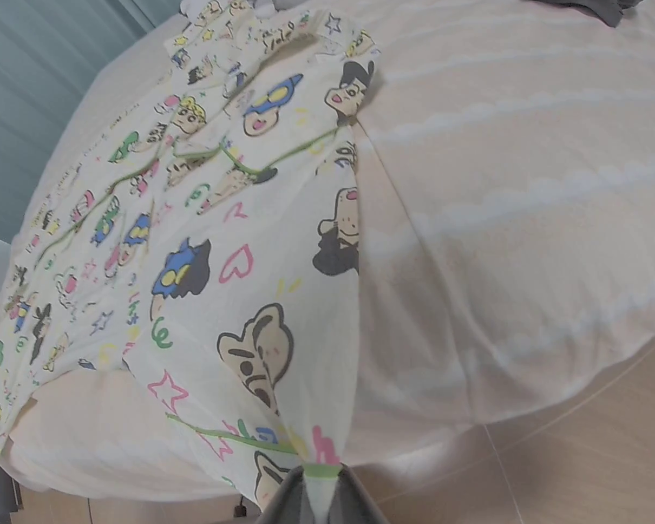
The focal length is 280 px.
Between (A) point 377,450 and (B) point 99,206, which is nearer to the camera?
(A) point 377,450

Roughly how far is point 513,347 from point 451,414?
51 mm

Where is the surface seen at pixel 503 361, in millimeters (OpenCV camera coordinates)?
(94, 48, 127)

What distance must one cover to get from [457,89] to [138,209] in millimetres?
278

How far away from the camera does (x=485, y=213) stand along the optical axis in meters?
0.142

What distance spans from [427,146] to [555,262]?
4.00 inches

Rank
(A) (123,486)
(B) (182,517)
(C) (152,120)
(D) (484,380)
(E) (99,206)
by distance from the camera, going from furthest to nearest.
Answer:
(B) (182,517)
(C) (152,120)
(E) (99,206)
(A) (123,486)
(D) (484,380)

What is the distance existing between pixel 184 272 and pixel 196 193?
6.5cm

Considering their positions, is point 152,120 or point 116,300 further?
point 152,120

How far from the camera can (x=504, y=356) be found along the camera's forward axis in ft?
0.415

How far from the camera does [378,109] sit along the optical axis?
20.2 centimetres

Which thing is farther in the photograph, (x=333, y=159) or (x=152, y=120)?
(x=152, y=120)

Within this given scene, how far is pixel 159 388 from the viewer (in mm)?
118

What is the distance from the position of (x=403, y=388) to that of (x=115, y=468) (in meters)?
0.237

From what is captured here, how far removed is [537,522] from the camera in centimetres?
29.3

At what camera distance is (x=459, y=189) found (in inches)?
6.01

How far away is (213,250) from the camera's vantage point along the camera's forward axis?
153 millimetres

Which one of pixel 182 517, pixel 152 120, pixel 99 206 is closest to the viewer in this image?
pixel 99 206

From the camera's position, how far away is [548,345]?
12.5 cm

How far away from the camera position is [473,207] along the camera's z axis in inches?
5.73

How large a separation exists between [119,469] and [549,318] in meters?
0.319

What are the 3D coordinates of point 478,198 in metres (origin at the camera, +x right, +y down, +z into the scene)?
(0.083, -0.037, 0.147)

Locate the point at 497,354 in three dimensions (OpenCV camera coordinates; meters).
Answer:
(0.088, 0.044, 0.126)
